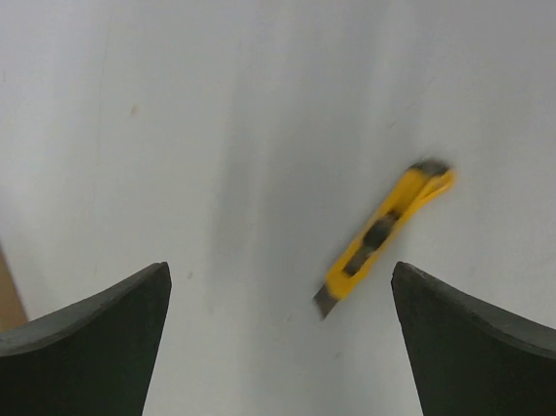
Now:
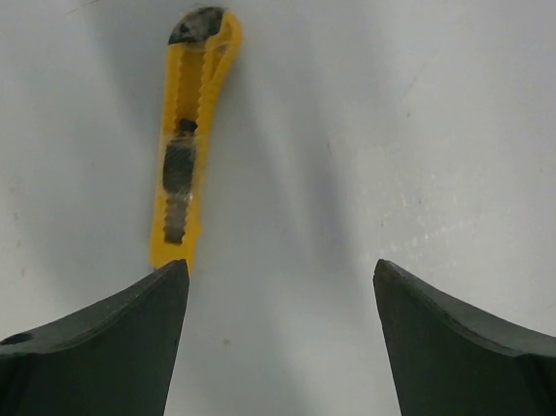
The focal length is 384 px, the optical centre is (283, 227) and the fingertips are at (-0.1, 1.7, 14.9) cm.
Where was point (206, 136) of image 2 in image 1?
[405, 223]
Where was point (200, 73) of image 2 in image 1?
[419, 191]
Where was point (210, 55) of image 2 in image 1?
[430, 185]
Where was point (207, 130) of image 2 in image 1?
[406, 221]
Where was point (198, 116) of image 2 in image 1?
[405, 212]
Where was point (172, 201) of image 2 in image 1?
[363, 249]
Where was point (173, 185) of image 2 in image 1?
[369, 241]
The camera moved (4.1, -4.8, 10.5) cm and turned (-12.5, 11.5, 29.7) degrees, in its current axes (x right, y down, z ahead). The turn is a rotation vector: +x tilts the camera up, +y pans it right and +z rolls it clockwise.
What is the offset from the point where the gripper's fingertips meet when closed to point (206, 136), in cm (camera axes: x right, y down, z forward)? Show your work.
Same point in image 1: (405, 223)
Lens distortion: small
Corrected for the turn = (405, 223) rotated by (12.5, -11.5, -29.7) degrees = (291, 102)
Shift in x = 291 - 206 = 85 px
Pixels from centre = 291 - 283 = 8 px
Depth = (focal length * move right - pixels from centre * move ahead) / shift = (384 * 4.1 - 8 * 10.5) / 85 = (1574.4 - 84) / 85 = 1490.4 / 85 = 17.5 cm
Right of the camera = (x - centre x) * depth / focal length = (206 - 283) * 17.5 / 384 = -3.5 cm
Down from the camera = (y - centre y) * depth / focal length = (136 - 227) * 17.5 / 384 = -4.1 cm
From the fingertips = (right, down, depth) - fingertips = (-3.5, -4.1, 17.5) - (-0.1, 1.7, 14.9) = (-3.4, -5.8, 2.6) cm
If I closed now, would that point be between the fingertips? no
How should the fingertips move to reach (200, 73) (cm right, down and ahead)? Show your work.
Same point in image 1: (419, 191)
Lens distortion: small
Corrected for the turn = (419, 191) rotated by (12.5, -11.5, -29.7) degrees = (288, 65)
Shift in x = 288 - 200 = 88 px
Pixels from centre = 288 - 283 = 5 px
Depth = (focal length * move right - pixels from centre * move ahead) / shift = (384 * 4.1 - 5 * 10.5) / 88 = (1574.4 - 52.5) / 88 = 1521.9 / 88 = 17.3 cm
Right of the camera = (x - centre x) * depth / focal length = (200 - 283) * 17.3 / 384 = -3.7 cm
Down from the camera = (y - centre y) * depth / focal length = (73 - 227) * 17.3 / 384 = -6.9 cm
From the fingertips = (right, down, depth) - fingertips = (-3.7, -6.9, 17.3) - (-0.1, 1.7, 14.9) = (-3.6, -8.6, 2.4) cm
If I closed now, would that point be between the fingertips? no
